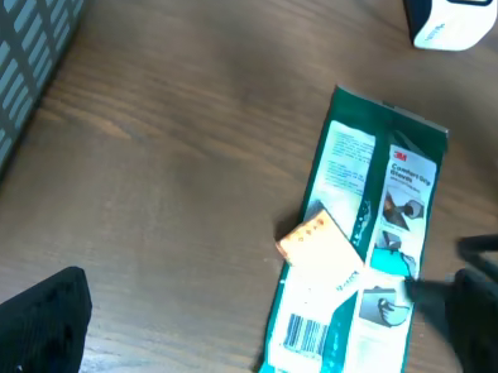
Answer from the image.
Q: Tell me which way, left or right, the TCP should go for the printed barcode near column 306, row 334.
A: right
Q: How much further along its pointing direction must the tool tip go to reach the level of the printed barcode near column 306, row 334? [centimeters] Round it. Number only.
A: 18
